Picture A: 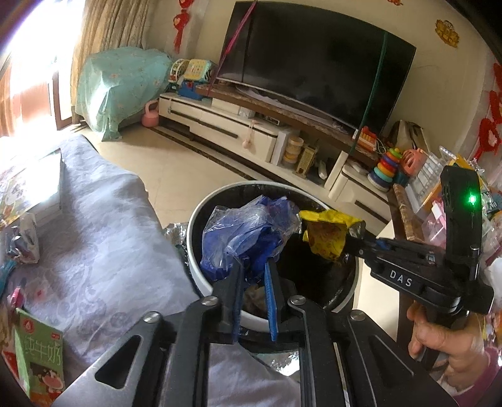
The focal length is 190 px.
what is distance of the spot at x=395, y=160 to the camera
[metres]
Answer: The depth of the spot at x=395, y=160 is 0.772m.
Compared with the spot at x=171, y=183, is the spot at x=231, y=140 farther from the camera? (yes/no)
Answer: Yes
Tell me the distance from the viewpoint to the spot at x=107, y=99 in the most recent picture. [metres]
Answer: The spot at x=107, y=99 in the most recent picture lies at roughly 1.002m from the camera.
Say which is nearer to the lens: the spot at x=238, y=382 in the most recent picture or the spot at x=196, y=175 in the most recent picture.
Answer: Looking at the spot at x=238, y=382 in the most recent picture and the spot at x=196, y=175 in the most recent picture, what sits nearer the lens is the spot at x=238, y=382 in the most recent picture.
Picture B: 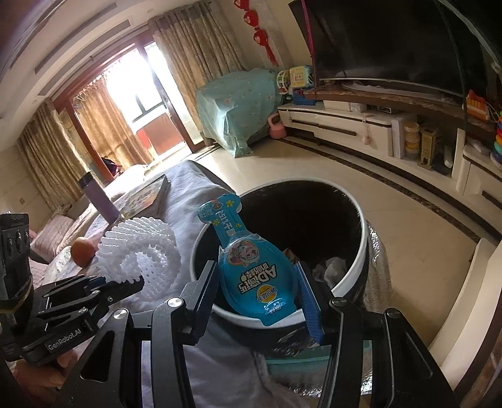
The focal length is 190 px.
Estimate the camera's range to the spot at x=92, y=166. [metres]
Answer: Seen from the camera, the spot at x=92, y=166 lies at a depth of 2.002m.
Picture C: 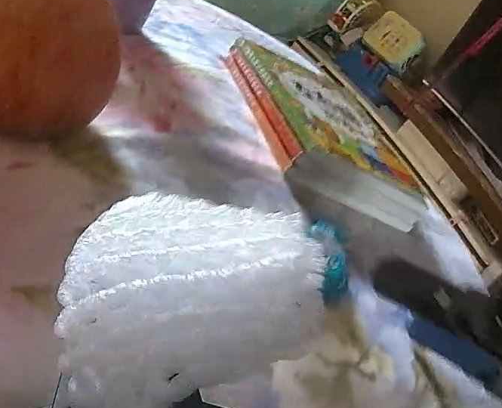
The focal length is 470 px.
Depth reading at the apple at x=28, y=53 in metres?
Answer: As far as I can tell, the apple at x=28, y=53 is 0.163m from the camera.
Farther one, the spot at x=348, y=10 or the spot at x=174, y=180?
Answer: Of the spot at x=348, y=10 and the spot at x=174, y=180, the one sitting further away is the spot at x=348, y=10.
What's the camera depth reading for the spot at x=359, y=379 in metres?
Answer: Looking through the camera, the spot at x=359, y=379 is about 0.217m away.
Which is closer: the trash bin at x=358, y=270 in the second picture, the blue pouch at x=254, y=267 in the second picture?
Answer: Depth-wise, of the trash bin at x=358, y=270 in the second picture and the blue pouch at x=254, y=267 in the second picture, the nearer is the blue pouch.
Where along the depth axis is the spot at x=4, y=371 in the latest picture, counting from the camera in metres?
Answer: The picture puts the spot at x=4, y=371 in the latest picture at a depth of 0.117m.
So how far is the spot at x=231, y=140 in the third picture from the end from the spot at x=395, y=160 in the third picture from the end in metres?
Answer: Between the spot at x=231, y=140 in the third picture from the end and the spot at x=395, y=160 in the third picture from the end, the distance is 0.986m.
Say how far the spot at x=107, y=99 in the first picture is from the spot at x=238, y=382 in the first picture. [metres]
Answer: The estimated distance from the spot at x=238, y=382 in the first picture to the spot at x=107, y=99 in the first picture is 1.776m.
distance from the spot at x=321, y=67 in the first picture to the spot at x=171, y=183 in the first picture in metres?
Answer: Measured point to point, the spot at x=321, y=67 in the first picture and the spot at x=171, y=183 in the first picture are 1.116m apart.
